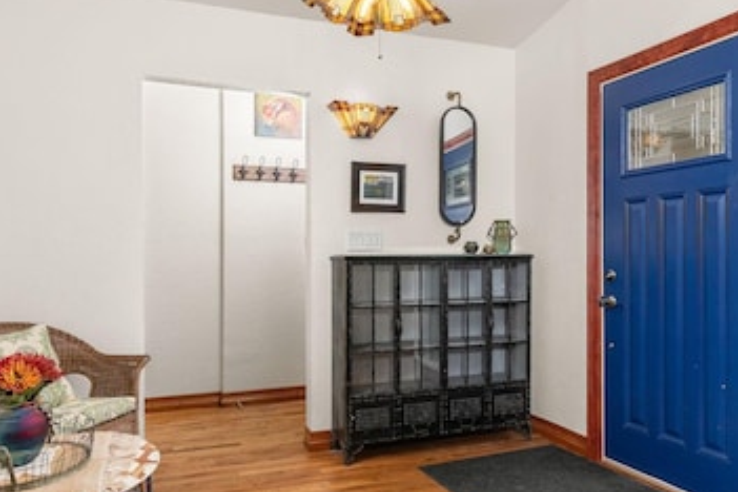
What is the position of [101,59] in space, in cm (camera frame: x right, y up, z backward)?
(-153, 106, -358)

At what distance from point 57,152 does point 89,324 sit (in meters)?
0.99

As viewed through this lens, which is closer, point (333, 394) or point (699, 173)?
point (699, 173)

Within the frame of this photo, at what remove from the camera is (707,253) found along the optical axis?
2953 mm

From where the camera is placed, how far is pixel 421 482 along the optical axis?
330cm

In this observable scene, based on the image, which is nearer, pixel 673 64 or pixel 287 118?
pixel 673 64

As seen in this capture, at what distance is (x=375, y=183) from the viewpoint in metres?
4.11

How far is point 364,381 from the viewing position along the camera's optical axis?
3.77 metres

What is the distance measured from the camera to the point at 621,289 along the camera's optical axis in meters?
3.47

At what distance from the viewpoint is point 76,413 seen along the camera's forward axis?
2815 millimetres

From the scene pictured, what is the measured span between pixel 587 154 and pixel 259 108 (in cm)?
277

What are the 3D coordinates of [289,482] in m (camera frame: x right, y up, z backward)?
(-0.44, -1.30, -3.33)

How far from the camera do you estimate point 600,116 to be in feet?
11.9

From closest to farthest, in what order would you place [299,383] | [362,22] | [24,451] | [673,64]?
[24,451]
[362,22]
[673,64]
[299,383]

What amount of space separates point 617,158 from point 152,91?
353 centimetres

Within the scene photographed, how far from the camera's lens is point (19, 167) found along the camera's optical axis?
11.3 ft

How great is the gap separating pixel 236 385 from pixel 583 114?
341cm

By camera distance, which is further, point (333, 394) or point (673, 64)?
point (333, 394)

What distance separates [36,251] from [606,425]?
3.41m

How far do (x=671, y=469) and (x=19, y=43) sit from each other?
4.17m

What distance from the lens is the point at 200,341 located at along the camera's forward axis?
5059mm

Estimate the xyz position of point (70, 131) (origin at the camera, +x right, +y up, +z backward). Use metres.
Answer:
(-1.69, 0.64, -3.53)

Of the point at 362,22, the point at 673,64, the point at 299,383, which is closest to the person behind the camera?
the point at 362,22
